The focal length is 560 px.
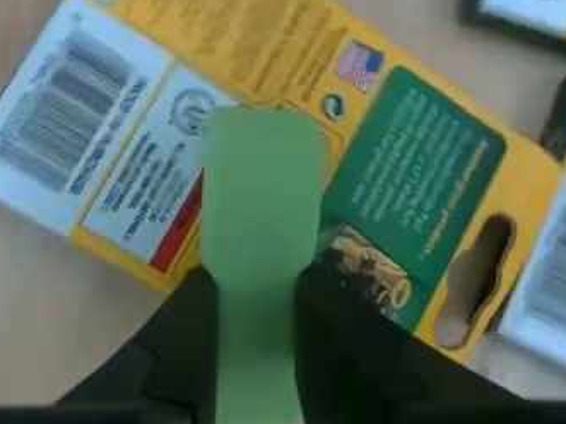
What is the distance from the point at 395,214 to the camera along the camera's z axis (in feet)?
0.398

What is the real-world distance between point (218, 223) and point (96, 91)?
0.113ft

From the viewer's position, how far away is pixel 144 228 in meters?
0.103

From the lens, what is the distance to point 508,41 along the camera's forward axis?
0.468ft

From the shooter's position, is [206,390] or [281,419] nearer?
[206,390]

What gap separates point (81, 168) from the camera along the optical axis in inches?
3.88

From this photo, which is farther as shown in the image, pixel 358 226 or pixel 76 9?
pixel 358 226

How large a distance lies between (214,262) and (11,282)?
1.69 inches

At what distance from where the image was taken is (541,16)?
0.135 meters

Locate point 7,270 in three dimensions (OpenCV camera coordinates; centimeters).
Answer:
(-5.4, 1.2, 10.3)

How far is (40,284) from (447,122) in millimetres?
92

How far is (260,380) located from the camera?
9.8cm

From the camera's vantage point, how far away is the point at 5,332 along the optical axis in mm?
103

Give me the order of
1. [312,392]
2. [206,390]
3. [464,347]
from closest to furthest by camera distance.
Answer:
[206,390] → [312,392] → [464,347]

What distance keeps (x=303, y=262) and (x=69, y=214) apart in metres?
0.043

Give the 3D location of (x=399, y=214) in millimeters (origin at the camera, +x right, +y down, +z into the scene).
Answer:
(24, 0, 122)

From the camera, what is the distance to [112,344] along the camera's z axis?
110 mm

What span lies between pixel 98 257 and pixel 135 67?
0.037 m

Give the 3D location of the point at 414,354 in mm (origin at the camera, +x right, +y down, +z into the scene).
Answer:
(16, 18, 73)

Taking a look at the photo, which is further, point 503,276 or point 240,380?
point 503,276

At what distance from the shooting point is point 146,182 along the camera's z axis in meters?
0.103

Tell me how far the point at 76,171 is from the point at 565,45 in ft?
0.408

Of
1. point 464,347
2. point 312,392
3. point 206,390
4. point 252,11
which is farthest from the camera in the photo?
point 464,347
